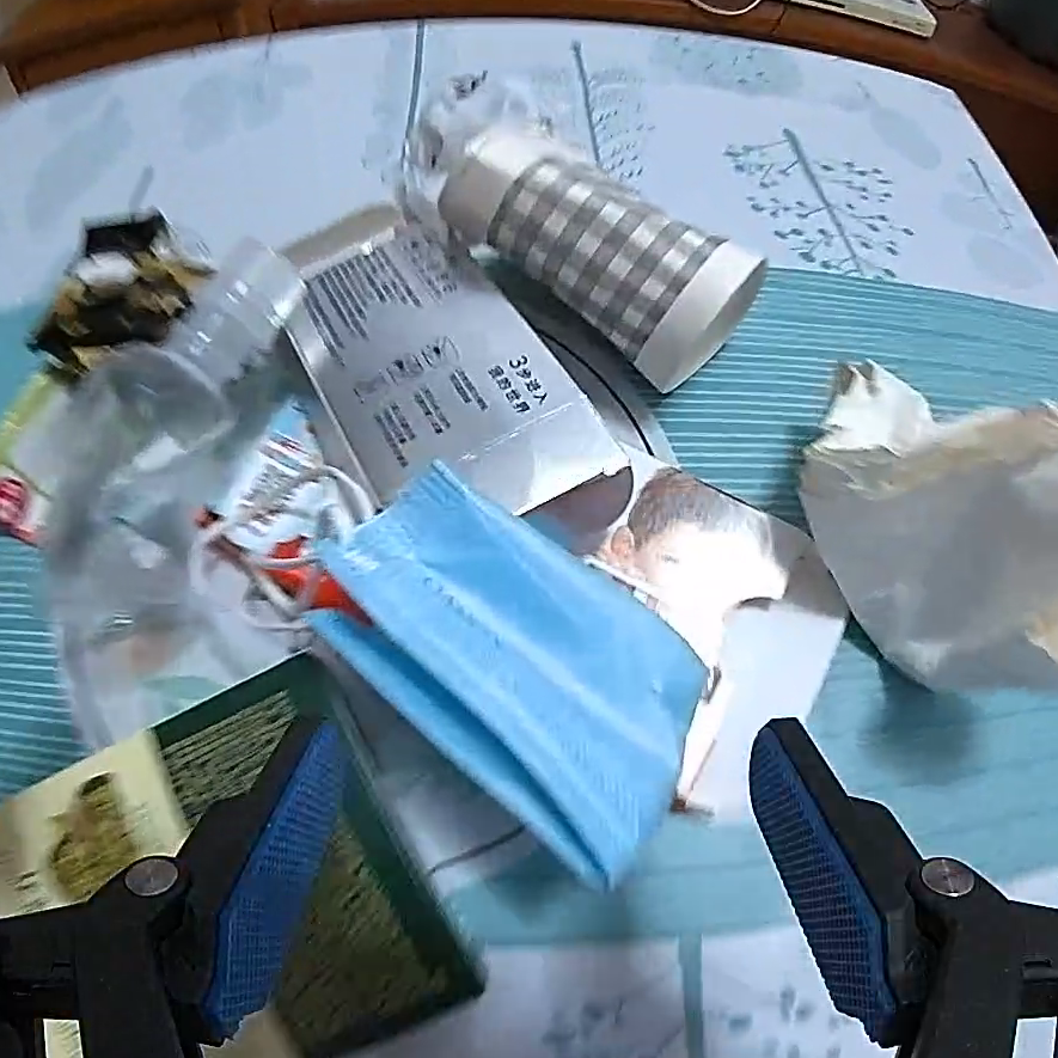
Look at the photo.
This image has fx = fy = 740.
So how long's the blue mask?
9 centimeters

